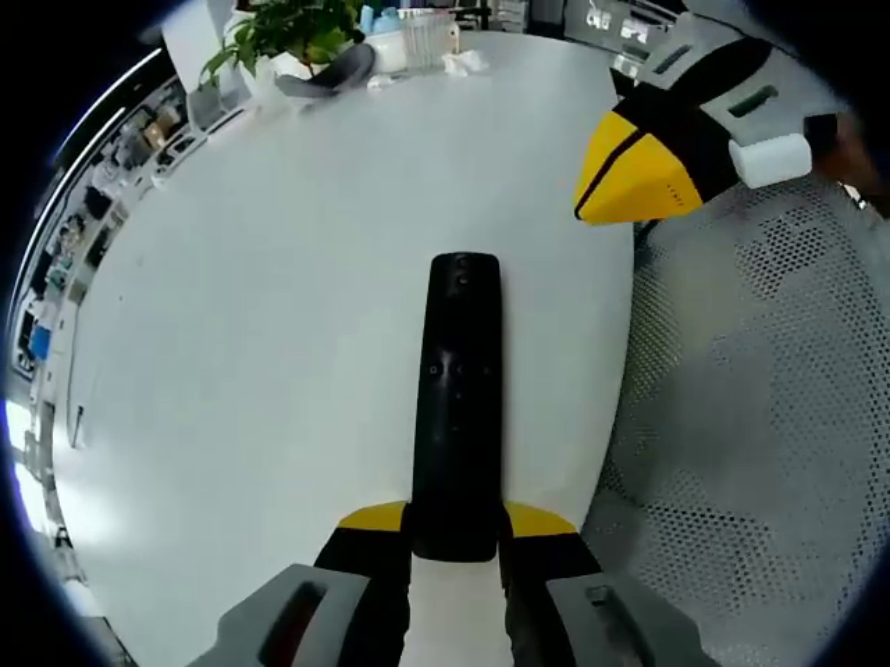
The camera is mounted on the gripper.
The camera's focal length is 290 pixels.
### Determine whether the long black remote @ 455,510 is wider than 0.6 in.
Yes.

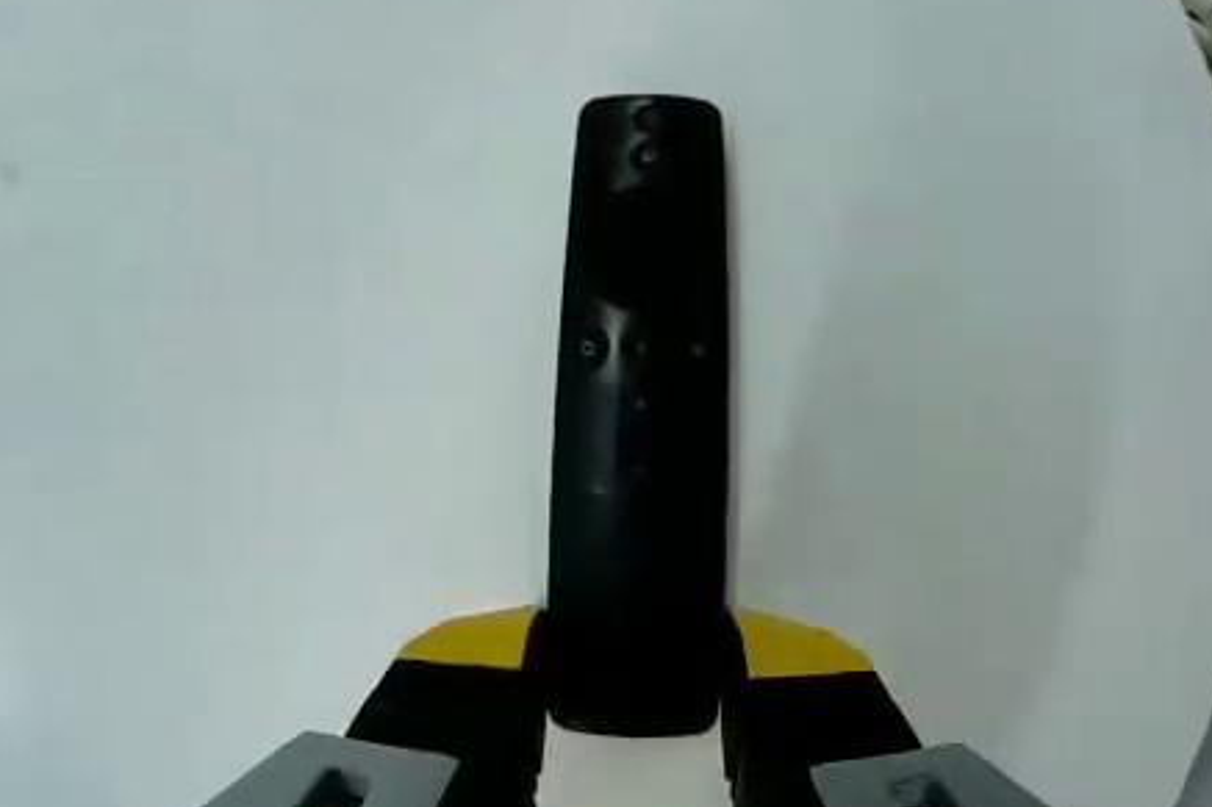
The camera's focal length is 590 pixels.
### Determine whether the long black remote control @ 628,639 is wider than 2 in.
No.

